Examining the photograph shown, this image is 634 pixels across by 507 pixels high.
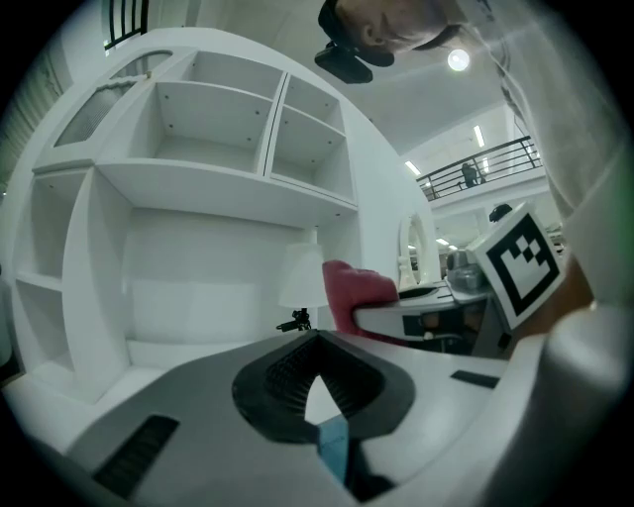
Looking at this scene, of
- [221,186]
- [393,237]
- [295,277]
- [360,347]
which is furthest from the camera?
[393,237]

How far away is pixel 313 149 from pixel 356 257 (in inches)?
15.94

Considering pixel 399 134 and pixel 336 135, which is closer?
pixel 336 135

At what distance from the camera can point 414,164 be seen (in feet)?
9.348

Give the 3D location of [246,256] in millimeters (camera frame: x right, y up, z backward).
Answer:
(-226, -1, -456)

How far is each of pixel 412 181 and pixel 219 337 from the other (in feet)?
5.748

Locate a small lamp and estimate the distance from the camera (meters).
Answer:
[300, 280], 0.360 meters

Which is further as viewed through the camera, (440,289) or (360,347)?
(440,289)

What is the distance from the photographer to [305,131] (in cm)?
38.1

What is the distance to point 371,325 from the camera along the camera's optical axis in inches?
4.68

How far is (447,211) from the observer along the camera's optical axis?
2.447 meters

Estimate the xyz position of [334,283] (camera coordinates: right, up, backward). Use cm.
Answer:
(1.9, -2.7, -14.8)

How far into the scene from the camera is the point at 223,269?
0.415 meters

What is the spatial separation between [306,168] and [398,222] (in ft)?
2.205

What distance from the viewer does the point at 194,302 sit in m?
0.360

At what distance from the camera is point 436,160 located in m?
2.463

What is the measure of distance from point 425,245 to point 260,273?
1.233 m

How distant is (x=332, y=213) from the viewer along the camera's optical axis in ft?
1.358
